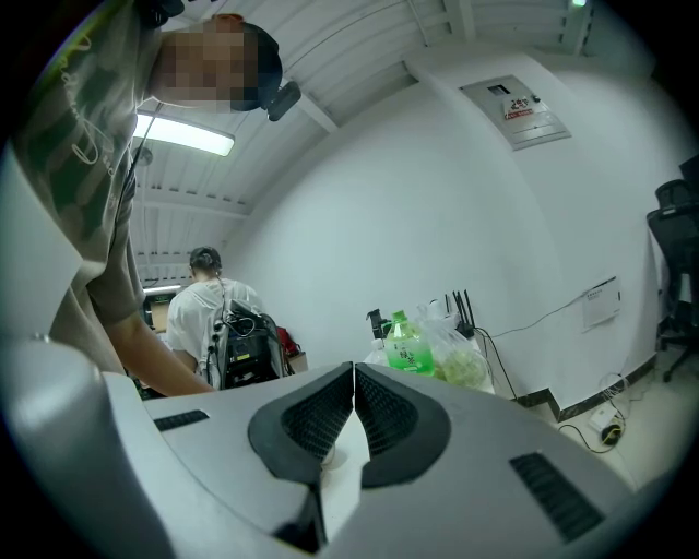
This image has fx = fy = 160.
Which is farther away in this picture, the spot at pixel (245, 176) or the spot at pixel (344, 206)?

spot at pixel (245, 176)

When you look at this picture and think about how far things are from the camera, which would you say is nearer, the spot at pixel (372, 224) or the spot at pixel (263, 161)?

spot at pixel (372, 224)

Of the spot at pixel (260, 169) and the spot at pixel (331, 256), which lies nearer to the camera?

spot at pixel (331, 256)

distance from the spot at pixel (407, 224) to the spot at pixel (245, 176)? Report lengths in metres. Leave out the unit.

2.06

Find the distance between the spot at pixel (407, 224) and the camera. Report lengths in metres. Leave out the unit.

1.06

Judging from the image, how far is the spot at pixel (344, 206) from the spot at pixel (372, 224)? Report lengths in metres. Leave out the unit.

0.32

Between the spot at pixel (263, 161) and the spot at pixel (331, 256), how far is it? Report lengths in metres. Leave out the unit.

1.50

